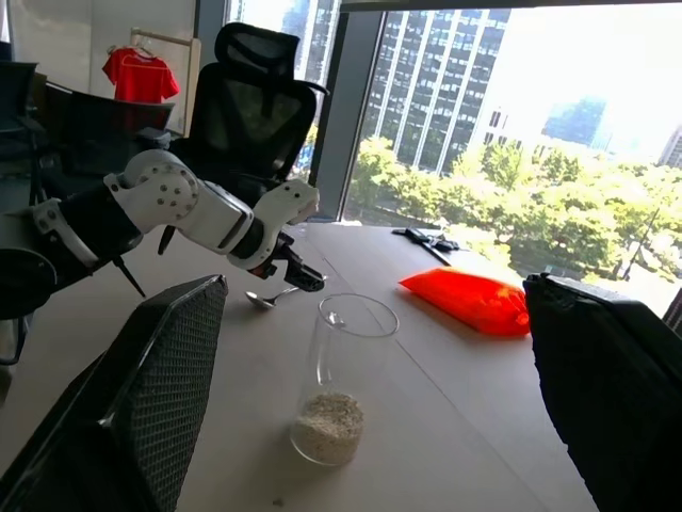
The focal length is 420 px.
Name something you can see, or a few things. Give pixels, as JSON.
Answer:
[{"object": "mug", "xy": [339, 378]}]

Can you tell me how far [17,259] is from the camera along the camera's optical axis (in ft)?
0.994

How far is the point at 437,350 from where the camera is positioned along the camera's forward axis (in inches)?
21.57

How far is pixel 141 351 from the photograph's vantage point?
0.216 ft

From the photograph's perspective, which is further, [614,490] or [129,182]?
[129,182]

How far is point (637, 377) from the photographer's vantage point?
2.45 inches

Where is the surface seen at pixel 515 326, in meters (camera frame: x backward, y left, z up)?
(-0.621, -0.264, -0.102)

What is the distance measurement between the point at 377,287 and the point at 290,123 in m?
0.807

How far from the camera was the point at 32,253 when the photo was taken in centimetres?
30.7

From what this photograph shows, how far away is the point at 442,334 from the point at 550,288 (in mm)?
520

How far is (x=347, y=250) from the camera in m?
0.815

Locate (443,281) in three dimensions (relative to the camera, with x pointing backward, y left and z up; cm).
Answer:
(-65.4, -16.6, -3.6)

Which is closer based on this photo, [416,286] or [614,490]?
[614,490]

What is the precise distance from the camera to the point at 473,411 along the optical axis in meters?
0.445

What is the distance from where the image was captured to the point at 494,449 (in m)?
0.397

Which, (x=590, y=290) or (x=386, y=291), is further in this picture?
(x=386, y=291)

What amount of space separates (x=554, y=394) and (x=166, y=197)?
336 mm

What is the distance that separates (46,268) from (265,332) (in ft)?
0.788
